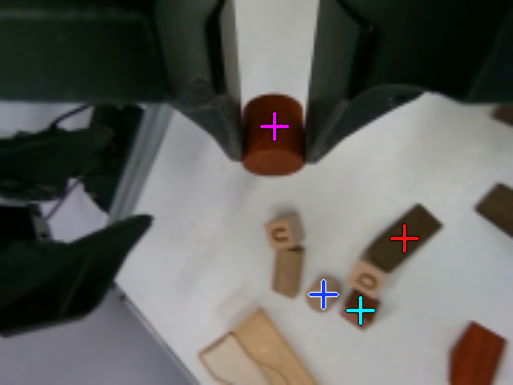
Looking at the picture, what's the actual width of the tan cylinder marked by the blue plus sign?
30 millimeters.

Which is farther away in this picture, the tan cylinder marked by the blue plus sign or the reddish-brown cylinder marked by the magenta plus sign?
The tan cylinder.

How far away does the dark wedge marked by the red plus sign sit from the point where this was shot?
285 millimeters.

